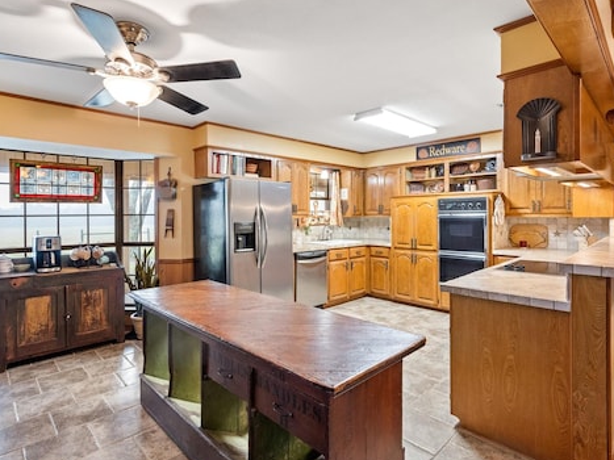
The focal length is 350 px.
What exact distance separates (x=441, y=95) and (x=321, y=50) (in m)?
1.53

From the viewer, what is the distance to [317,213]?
593cm

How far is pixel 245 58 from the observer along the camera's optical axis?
250cm

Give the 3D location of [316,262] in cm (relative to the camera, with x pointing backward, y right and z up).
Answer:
(-516, 12, -46)

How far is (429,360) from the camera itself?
11.4 feet

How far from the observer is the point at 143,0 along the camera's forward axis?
1.75 meters

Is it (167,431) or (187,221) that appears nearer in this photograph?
(167,431)

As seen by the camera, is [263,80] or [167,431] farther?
[263,80]

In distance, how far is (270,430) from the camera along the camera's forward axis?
164 cm

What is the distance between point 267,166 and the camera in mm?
5032

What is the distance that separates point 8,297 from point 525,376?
13.5 feet

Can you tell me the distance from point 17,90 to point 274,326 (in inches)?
126

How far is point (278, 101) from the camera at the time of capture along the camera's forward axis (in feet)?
11.5

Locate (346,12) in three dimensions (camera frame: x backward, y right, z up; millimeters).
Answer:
(-1934, 219, 1228)

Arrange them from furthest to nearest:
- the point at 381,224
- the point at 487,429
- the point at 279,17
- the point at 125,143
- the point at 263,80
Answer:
the point at 381,224, the point at 125,143, the point at 263,80, the point at 487,429, the point at 279,17

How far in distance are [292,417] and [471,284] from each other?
1.56 meters

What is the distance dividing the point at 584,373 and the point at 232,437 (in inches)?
73.4

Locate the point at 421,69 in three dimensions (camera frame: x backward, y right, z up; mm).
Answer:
(-2734, 888, 1264)

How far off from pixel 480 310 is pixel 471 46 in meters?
1.75

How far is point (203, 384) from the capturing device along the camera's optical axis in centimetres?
194

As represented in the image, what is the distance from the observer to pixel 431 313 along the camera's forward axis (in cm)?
505

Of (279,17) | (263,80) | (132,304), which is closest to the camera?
(279,17)
